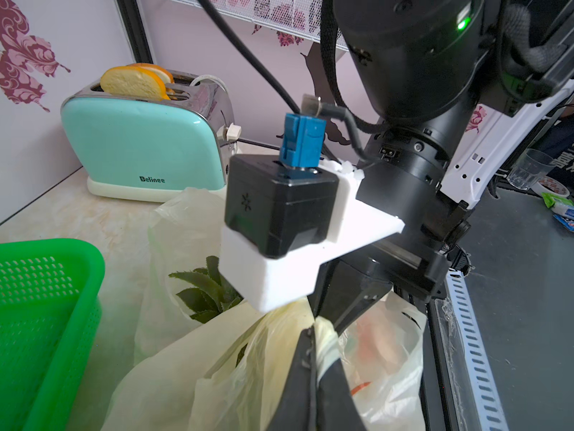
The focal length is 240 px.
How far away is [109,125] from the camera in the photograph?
42.1 cm

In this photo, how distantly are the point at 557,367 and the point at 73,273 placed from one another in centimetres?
72.2

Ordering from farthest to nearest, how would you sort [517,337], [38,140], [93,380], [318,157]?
[38,140] → [517,337] → [93,380] → [318,157]

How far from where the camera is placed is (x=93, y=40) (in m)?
0.584

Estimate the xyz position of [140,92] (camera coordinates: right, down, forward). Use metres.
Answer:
(-0.247, -0.197, 0.435)

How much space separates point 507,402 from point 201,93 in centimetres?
67.1

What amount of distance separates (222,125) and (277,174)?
0.460 metres

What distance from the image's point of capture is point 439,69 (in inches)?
3.73

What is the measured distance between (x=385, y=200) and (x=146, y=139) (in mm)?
436

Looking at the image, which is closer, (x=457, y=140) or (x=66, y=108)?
(x=457, y=140)

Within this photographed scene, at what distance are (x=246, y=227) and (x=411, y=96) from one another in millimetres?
100

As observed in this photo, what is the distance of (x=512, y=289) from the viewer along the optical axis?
422mm

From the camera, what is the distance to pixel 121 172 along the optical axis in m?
0.483

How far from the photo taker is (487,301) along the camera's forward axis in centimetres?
40.6

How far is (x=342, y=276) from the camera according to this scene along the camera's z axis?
0.445 feet

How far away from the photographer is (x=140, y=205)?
1.724ft

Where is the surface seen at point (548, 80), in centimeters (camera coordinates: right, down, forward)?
(13.3, -6.4, 10.6)

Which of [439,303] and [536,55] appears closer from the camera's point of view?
[536,55]

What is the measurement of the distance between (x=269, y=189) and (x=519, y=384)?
49.4 cm

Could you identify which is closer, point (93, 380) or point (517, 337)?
point (93, 380)

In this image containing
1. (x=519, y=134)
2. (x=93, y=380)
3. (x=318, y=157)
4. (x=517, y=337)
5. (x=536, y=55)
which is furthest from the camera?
(x=517, y=337)

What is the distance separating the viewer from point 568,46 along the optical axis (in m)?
0.100

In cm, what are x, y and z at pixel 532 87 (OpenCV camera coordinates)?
(13.0, -6.3, 11.1)
